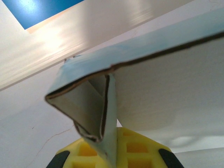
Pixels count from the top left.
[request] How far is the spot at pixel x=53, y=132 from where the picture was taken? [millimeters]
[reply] 227 mm
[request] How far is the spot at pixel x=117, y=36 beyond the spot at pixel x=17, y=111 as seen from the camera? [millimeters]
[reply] 113 mm
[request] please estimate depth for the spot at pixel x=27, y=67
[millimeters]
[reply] 477 mm
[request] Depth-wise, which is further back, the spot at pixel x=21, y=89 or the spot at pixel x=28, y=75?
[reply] The spot at pixel x=28, y=75
